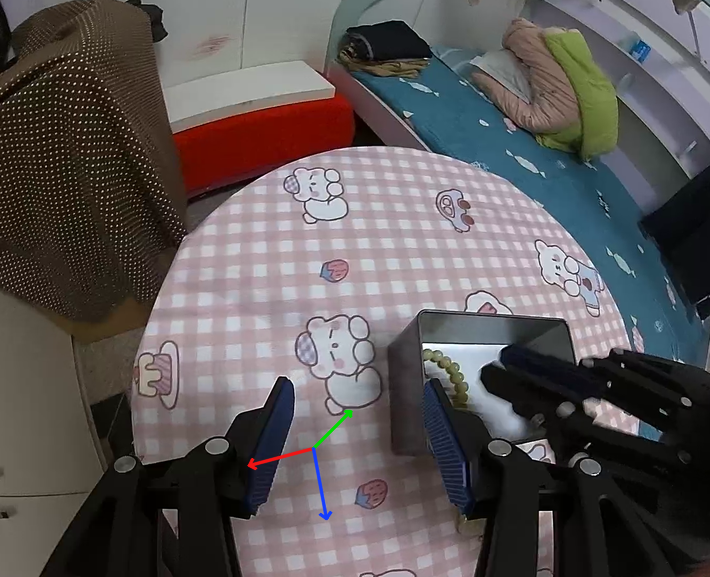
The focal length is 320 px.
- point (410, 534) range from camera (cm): 18.9
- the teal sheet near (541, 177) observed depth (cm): 95.7
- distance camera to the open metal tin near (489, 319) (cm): 22.0
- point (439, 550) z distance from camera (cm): 18.4
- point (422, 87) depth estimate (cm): 107.0
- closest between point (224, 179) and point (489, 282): point (489, 282)
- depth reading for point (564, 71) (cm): 86.4
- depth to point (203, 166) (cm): 95.7
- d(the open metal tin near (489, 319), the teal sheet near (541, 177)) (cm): 101.9
